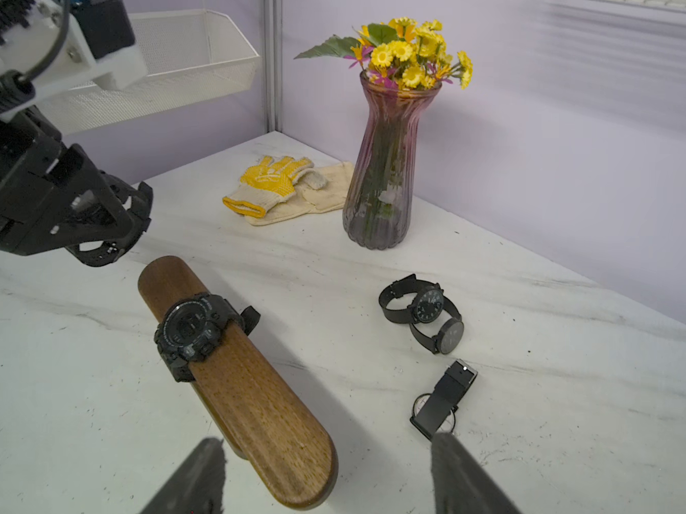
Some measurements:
Prompt: If I widen the canvas only on the side where the chunky black watch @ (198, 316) lies relative to the gripper, do I extend the right or left edge?
Response: left

Prompt: If the goal is to get the chunky black watch farther from the photo's vertical midline, should I tap its right or left side?
Response: right

